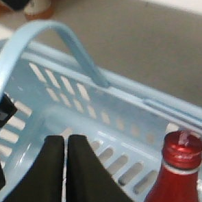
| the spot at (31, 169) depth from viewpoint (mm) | 92 |
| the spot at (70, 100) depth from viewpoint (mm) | 376 |
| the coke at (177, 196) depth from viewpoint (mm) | 268 |
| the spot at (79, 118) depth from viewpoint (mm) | 413 |
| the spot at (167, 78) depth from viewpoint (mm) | 551 |
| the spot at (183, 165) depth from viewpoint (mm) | 257 |
